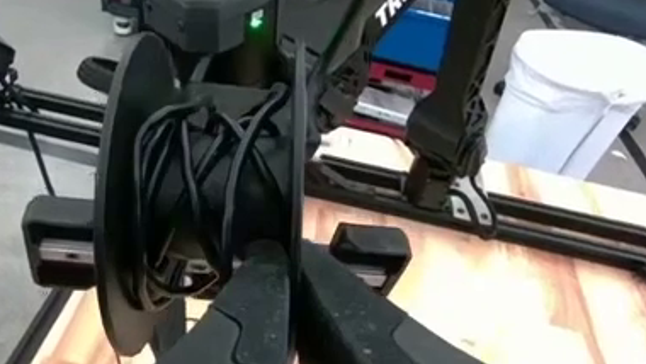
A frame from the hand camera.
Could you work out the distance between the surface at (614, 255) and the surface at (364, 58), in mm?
513

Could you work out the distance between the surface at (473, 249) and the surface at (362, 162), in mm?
190

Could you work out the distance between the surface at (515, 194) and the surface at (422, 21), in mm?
1338

